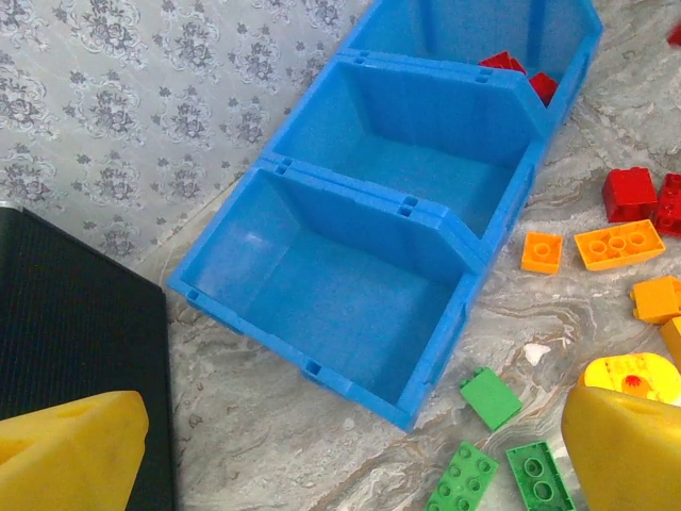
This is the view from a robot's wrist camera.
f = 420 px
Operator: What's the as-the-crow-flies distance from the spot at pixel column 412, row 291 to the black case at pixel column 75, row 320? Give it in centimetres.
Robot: Around 30.8 centimetres
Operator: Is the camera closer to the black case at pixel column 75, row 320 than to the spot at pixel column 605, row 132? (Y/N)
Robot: Y
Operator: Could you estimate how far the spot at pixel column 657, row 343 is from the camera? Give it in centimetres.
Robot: Around 34.1 centimetres
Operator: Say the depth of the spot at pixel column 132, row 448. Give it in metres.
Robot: Around 0.089 metres
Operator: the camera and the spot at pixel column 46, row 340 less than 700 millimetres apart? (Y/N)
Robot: Y
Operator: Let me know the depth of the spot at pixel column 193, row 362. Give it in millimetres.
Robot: Around 465 millimetres
